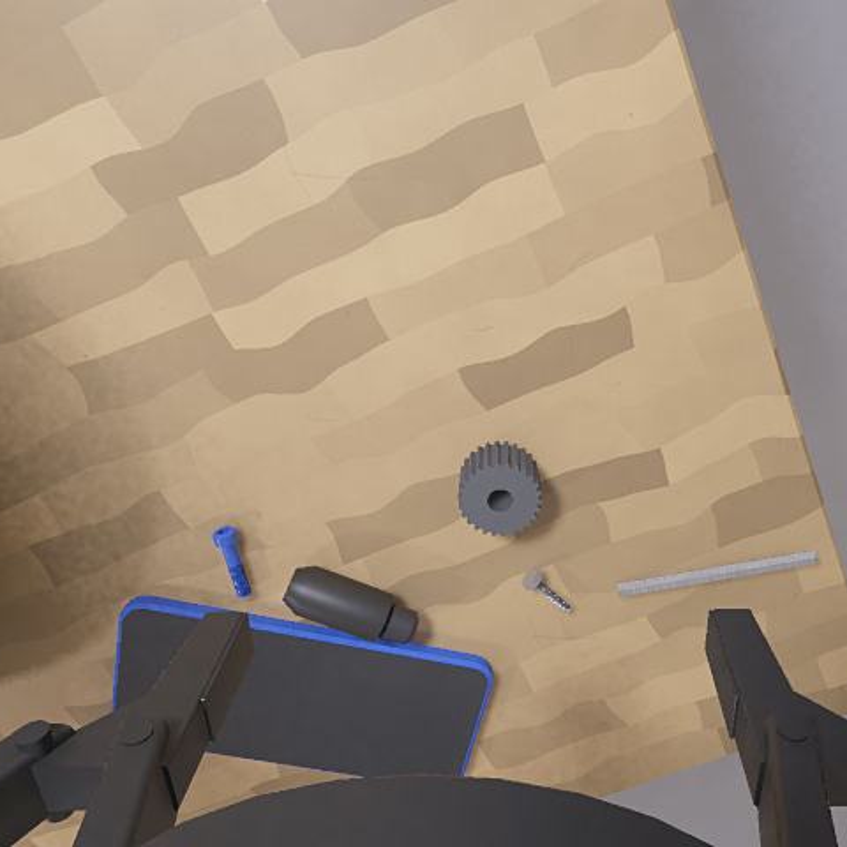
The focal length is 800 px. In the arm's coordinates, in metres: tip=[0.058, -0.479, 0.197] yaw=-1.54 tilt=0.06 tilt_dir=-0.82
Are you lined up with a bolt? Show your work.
Bolt: at (535, 581)
Spot straight below the gripper: (487, 346)
Offset right in the picture ≈ 0.017 m
Offset up in the picture ≈ -0.100 m
Picture right, in the arm's axes = (cos(yaw), sin(yaw)) = (cos(-1.54), sin(-1.54)) = (0.031, -1.000)
Picture up, in the arm's axes = (-sin(yaw), cos(yaw)) = (1.000, 0.031)
Move = offset right × picture right + offset up × picture up = 0.017 × (0.031, -1.000) + (-0.100) × (1.000, 0.031) = (-0.099, -0.020) m
Goal = tip + move = (0.058, -0.479) + (-0.099, -0.020) = (-0.041, -0.499) m
Length of the move = √((-0.099)² + (-0.020)²) = 0.101 m
Lined up (within 0.02 m)? 0.101 ≥ 0.02, so no
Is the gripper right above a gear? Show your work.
Gear: at (500, 503)
Spot straight below the gripper: (487, 346)
Offset right in the picture ≈ 0.003 m
Offset up in the picture ≈ -0.060 m
Picture right, in the arm's axes = (cos(yaw), sin(yaw)) = (cos(-1.54), sin(-1.54)) = (0.031, -1.000)
Picture up, in the arm's axes = (-sin(yaw), cos(yaw)) = (1.000, 0.031)
Move = offset right × picture right + offset up × picture up = 0.003 × (0.031, -1.000) + (-0.060) × (1.000, 0.031) = (-0.060, -0.005) m
Goal = tip + move = (0.058, -0.479) + (-0.060, -0.005) = (-0.002, -0.484) m
Length of the move = √((-0.060)² + (-0.005)²) = 0.060 m
Lined up (within 0.02 m)? 0.060 ≥ 0.02, so no
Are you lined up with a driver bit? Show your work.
Driver bit: at (717, 572)
Spot straight below the gripper: (487, 346)
Offset right in the picture ≈ 0.094 m
Offset up in the picture ≈ -0.101 m
Picture right, in the arm's axes = (cos(yaw), sin(yaw)) = (cos(-1.54), sin(-1.54)) = (0.031, -1.000)
Picture up, in the arm's axes = (-sin(yaw), cos(yaw)) = (1.000, 0.031)
Move = offset right × picture right + offset up × picture up = 0.094 × (0.031, -1.000) + (-0.101) × (1.000, 0.031) = (-0.098, -0.097) m
Goal = tip + move = (0.058, -0.479) + (-0.098, -0.097) = (-0.040, -0.576) m
Length of the move = √((-0.098)² + (-0.097)²) = 0.138 m
Lined up (within 0.02 m)? 0.138 ≥ 0.02, so no
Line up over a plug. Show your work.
Plug: at (348, 606)
Spot straight below the gripper: (487, 346)
Offset right in the picture ≈ -0.058 m
Offset up in the picture ≈ -0.101 m
Picture right, in the arm's axes = (cos(yaw), sin(yaw)) = (cos(-1.54), sin(-1.54)) = (0.031, -1.000)
Picture up, in the arm's axes = (-sin(yaw), cos(yaw)) = (1.000, 0.031)
Move = offset right × picture right + offset up × picture up = -0.058 × (0.031, -1.000) + (-0.101) × (1.000, 0.031) = (-0.103, 0.055) m
Goal = tip + move = (0.058, -0.479) + (-0.103, 0.055) = (-0.045, -0.424) m
Length of the move = √((-0.103)² + 0.055²) = 0.117 m
Lined up before the move (within 0.02 m)? 0.117 ≥ 0.02, so no
